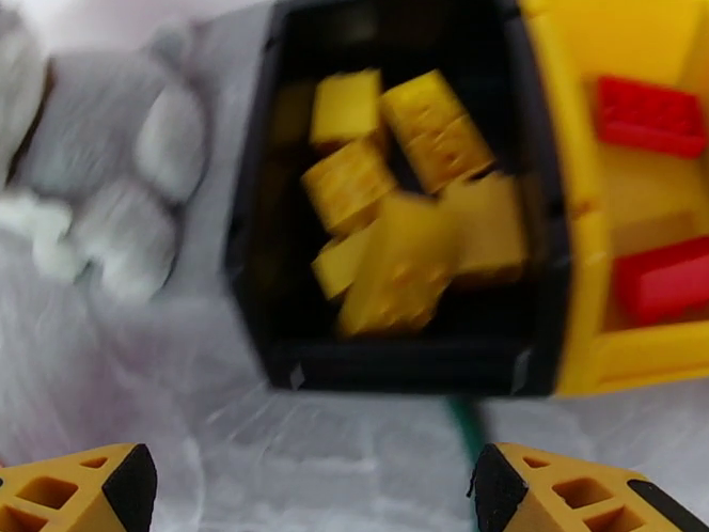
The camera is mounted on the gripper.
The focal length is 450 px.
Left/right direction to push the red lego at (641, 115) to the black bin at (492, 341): left.
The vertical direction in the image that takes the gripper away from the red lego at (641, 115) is down.
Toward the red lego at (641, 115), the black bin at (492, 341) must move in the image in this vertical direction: up.
